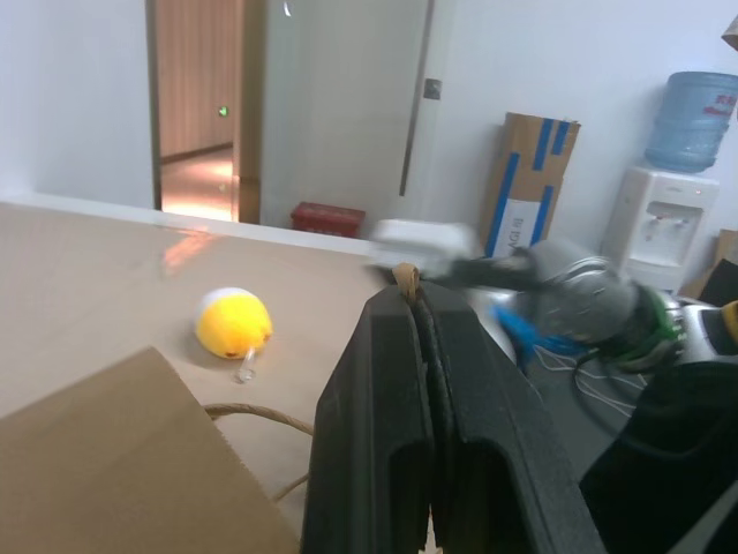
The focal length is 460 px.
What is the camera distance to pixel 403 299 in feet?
0.28

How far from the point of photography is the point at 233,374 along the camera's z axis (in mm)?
407

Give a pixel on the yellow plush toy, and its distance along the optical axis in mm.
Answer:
(233,324), 409 mm

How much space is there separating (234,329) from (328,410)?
36.4cm

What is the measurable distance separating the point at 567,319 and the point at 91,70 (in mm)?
1053

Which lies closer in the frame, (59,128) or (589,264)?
(589,264)

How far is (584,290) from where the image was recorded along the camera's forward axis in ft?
0.90

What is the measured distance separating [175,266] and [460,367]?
2.057ft

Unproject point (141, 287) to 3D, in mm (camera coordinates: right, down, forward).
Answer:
(-274, 15, 544)

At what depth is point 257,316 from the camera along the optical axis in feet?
1.40

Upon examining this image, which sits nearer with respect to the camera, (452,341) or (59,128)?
(452,341)

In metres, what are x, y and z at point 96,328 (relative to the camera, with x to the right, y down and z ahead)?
(-0.271, 0.053, 0.446)

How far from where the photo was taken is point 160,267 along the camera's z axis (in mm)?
614

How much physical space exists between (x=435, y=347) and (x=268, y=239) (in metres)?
0.75

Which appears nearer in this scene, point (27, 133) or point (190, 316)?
point (190, 316)

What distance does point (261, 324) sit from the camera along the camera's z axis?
0.43 m

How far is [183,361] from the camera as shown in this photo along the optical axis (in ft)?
1.36

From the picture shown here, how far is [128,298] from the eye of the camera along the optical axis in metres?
0.51
